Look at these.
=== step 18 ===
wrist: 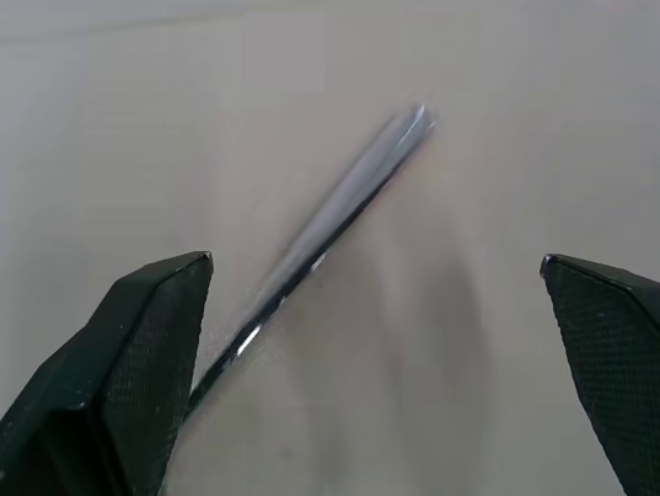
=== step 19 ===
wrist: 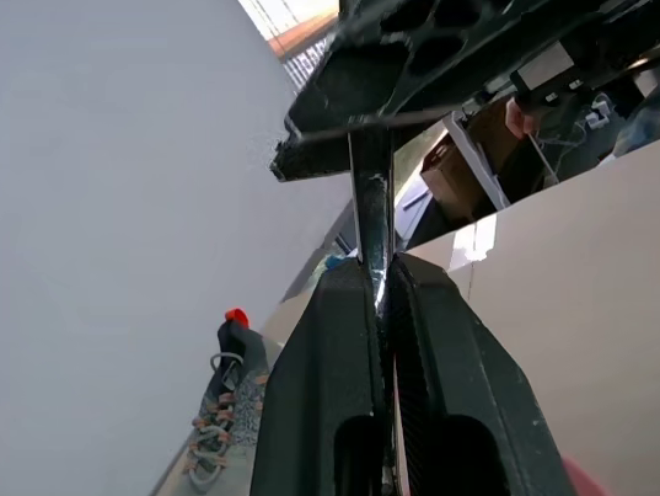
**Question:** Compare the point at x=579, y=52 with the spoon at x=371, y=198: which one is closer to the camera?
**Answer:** spoon at x=371, y=198

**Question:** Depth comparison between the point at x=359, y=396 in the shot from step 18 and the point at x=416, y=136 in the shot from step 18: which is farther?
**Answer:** point at x=416, y=136 in the shot from step 18

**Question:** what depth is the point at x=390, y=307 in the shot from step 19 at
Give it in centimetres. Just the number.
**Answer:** 9.0

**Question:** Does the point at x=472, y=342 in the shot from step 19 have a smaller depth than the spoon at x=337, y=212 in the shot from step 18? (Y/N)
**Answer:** Y

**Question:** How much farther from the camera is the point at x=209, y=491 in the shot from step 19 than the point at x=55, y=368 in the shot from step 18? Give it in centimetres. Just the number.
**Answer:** 35.8

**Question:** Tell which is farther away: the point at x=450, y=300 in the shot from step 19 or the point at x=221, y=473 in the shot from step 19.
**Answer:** point at x=221, y=473 in the shot from step 19

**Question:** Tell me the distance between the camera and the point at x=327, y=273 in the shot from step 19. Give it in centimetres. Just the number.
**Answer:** 8.4

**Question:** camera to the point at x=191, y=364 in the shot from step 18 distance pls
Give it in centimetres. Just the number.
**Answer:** 8.8

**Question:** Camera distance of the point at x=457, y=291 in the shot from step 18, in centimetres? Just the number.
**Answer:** 12.3

